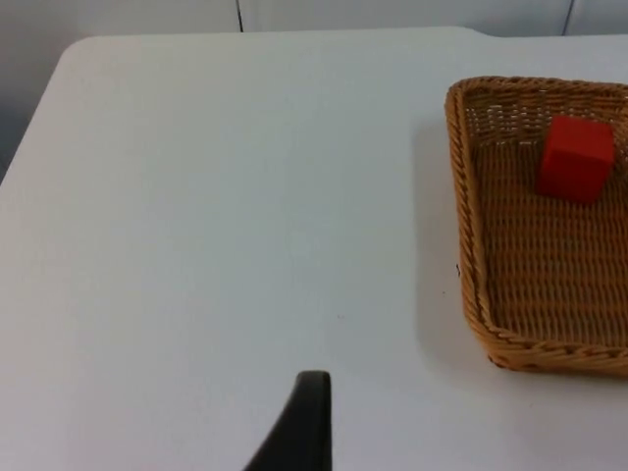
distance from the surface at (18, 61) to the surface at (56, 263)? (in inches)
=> 15.8
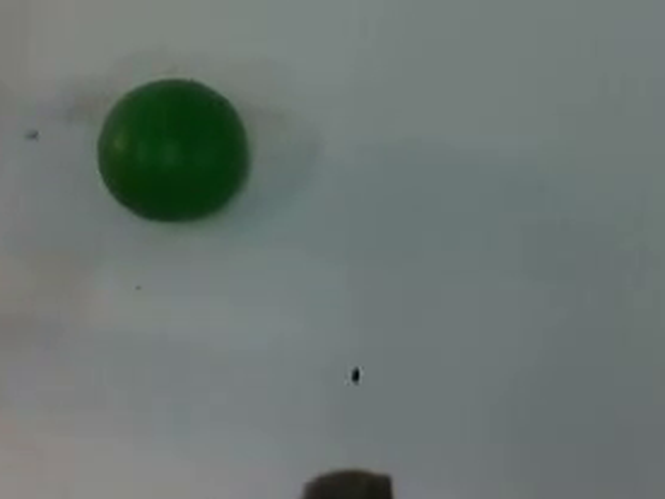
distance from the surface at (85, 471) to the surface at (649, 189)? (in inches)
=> 7.6
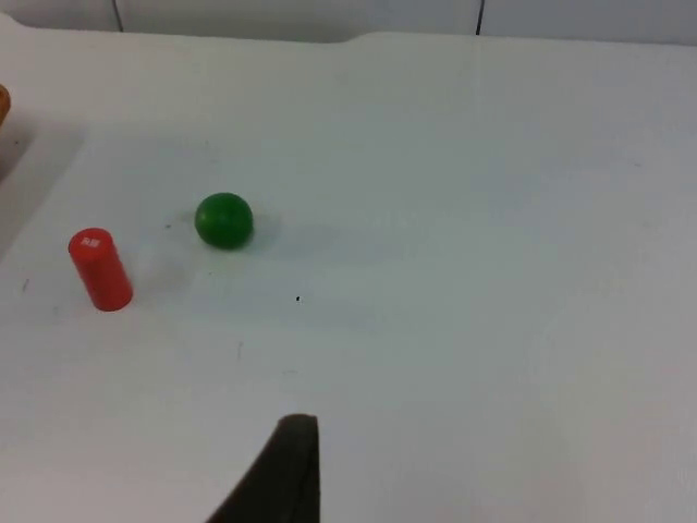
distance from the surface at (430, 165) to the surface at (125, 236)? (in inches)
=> 10.7
